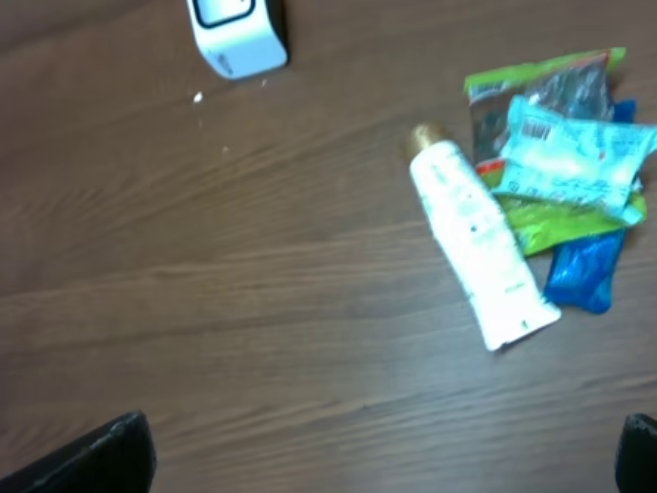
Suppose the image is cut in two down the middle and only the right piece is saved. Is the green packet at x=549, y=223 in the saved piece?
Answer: Yes.
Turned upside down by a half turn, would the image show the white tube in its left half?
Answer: Yes.
